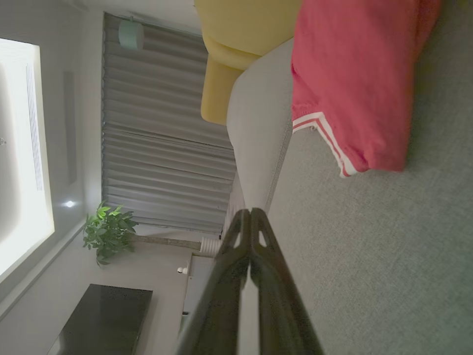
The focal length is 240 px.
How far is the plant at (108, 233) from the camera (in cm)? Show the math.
Physical size ≈ 73.4 cm
Endpoints: (105, 264), (112, 210)
Apparent size = √((112 − 105)² + (264 − 210)²) = 54 px
Depth = focal length × physical size / apparent size = 240 × 73.4 / 54 = 326.2 cm
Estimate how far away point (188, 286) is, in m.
2.695
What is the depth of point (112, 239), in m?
3.215
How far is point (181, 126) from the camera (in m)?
3.550
